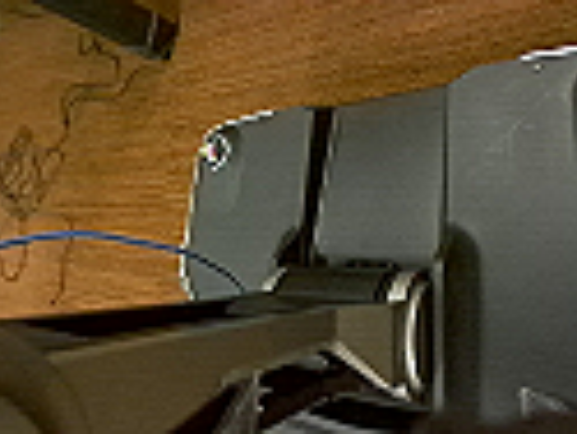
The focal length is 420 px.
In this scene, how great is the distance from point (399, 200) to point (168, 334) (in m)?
0.38

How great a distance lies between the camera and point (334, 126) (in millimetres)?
612

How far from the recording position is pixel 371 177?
55.3 cm

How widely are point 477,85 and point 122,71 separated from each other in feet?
3.50

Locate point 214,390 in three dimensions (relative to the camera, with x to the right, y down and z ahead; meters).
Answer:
(-0.035, 0.084, 0.206)

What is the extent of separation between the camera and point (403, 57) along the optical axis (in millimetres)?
703

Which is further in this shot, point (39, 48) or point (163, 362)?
point (39, 48)

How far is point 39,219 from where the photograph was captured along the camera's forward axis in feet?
4.55

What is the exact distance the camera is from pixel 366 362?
1.082 ft

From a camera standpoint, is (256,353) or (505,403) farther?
(505,403)

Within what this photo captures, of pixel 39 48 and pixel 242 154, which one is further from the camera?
pixel 39 48

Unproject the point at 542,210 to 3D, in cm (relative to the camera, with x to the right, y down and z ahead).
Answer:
(25.2, -0.7, 39.3)

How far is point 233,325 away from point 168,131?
0.95 m

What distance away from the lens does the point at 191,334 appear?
200 mm

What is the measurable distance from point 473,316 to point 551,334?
0.07m

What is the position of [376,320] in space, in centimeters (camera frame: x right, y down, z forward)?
(7.2, 8.6, 33.9)

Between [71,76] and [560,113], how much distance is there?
1349 millimetres

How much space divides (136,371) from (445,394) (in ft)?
1.08

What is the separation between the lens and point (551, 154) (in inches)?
15.62

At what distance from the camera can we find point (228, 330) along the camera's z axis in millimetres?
218

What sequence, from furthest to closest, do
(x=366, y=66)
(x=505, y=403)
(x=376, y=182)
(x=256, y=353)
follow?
(x=366, y=66) > (x=376, y=182) > (x=505, y=403) > (x=256, y=353)

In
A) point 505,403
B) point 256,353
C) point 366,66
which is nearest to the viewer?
point 256,353

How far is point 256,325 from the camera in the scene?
236 mm
